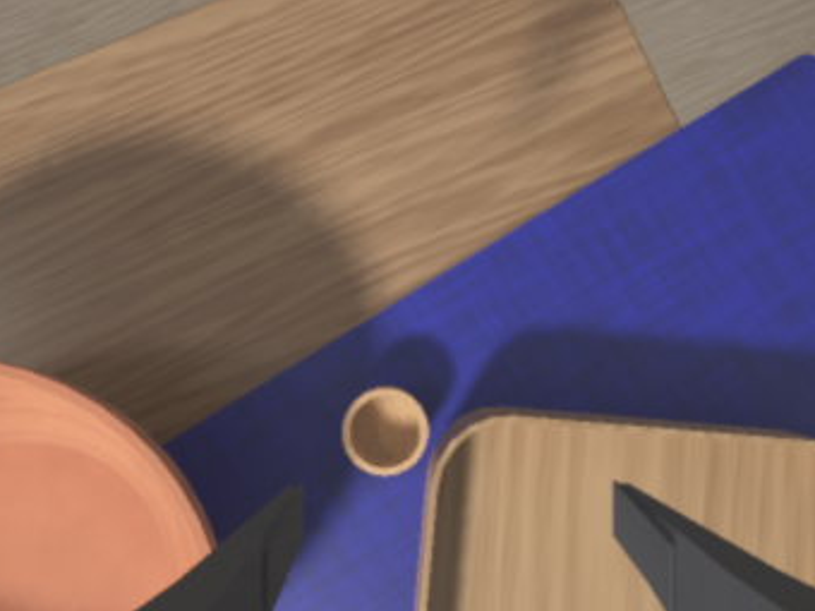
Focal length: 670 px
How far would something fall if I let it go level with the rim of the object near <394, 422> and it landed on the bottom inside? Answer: 12 millimeters
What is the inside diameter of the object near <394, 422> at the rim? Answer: 25 millimeters
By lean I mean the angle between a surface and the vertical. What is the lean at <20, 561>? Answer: 90°
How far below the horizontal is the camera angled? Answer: 88°
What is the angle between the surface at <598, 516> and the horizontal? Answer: 0°
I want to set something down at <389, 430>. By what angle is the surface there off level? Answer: 0°
